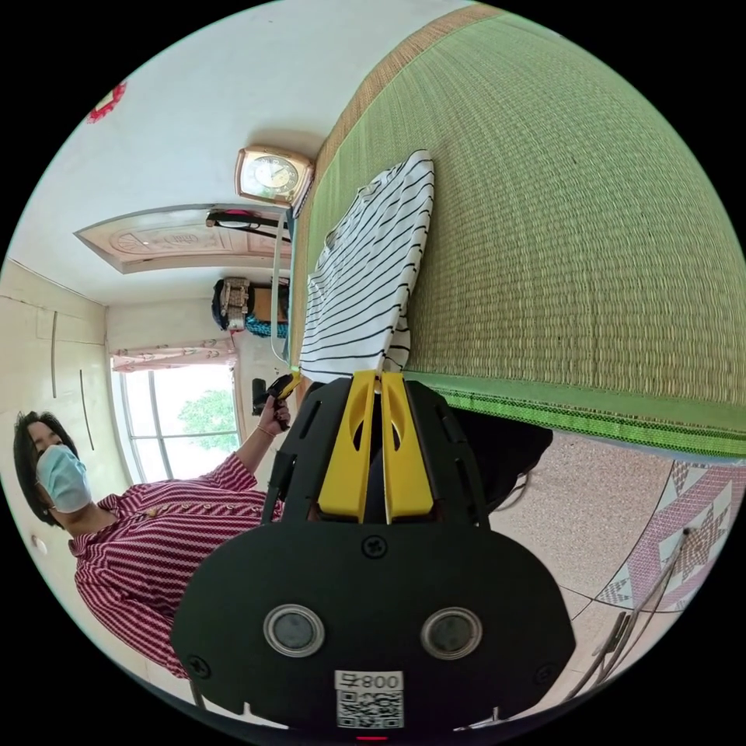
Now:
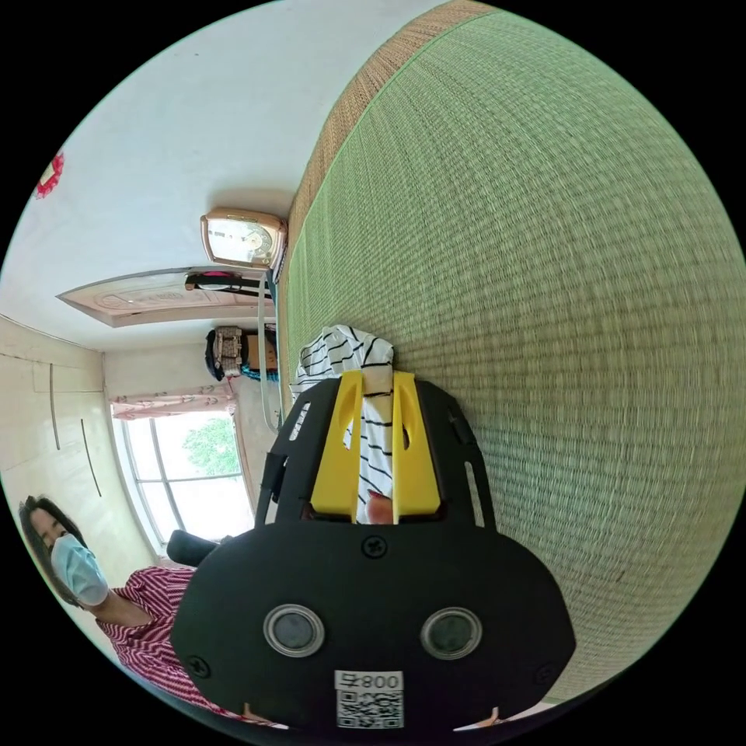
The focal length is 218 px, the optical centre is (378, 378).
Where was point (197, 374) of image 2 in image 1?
[201, 328]
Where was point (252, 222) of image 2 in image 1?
[284, 158]
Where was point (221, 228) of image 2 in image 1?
[255, 162]
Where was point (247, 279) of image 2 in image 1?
[266, 218]
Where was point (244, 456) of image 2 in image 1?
[240, 412]
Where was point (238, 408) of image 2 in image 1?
[239, 363]
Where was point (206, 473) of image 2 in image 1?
[201, 430]
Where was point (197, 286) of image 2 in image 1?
[218, 223]
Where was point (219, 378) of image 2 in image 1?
[224, 326]
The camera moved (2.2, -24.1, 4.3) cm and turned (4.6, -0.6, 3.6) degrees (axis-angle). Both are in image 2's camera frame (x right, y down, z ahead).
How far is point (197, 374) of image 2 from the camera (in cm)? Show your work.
Match in image 1: (201, 328)
Lens distortion: too large to triangulate
Estimated depth ≈ 200.5 cm
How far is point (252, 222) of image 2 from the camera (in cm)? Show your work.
Match in image 1: (284, 158)
Lens distortion: too large to triangulate
Estimated depth ≈ 54.4 cm
